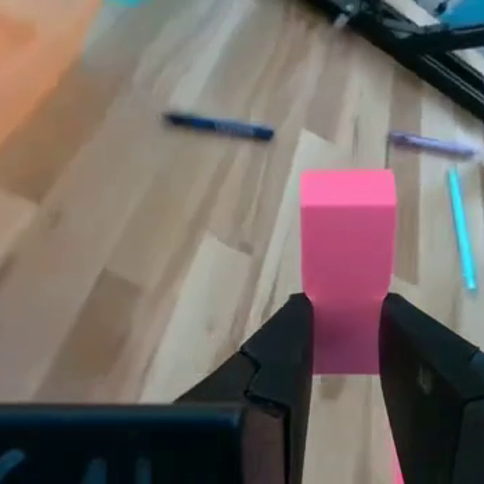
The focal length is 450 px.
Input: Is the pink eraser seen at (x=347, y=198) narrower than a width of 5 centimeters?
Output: Yep
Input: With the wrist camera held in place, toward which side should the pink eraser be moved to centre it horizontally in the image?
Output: left
